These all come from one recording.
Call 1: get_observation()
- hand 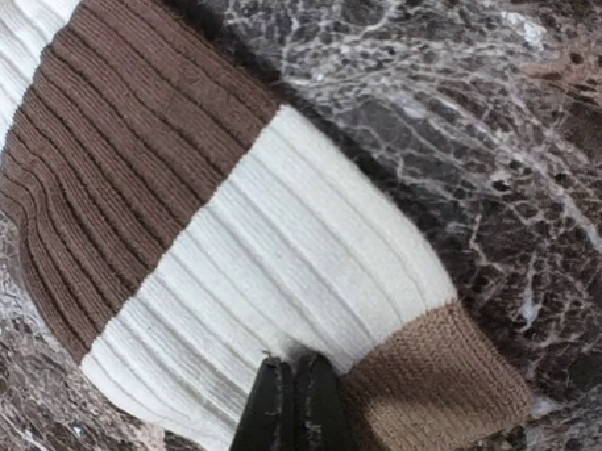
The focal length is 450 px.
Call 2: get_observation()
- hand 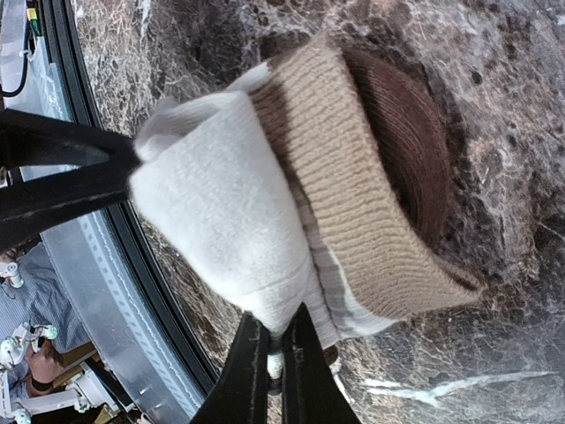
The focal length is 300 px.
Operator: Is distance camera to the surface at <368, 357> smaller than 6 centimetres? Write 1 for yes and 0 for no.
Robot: 0
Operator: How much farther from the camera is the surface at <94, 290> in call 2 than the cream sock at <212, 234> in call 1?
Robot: 20.6 centimetres.
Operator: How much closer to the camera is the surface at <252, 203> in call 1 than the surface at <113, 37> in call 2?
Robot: 3.9 centimetres.
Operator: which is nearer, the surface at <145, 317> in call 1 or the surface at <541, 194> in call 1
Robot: The surface at <541, 194> in call 1.
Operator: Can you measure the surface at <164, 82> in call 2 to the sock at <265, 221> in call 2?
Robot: Around 8.5 centimetres.
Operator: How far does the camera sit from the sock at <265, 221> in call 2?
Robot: Around 6.4 centimetres.
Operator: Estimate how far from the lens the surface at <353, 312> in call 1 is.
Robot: Around 8.2 centimetres.
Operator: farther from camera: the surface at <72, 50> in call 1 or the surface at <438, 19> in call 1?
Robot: The surface at <72, 50> in call 1.
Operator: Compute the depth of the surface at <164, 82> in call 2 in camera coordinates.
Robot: Around 11.2 centimetres.
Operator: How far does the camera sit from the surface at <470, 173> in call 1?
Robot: Around 7.5 centimetres.
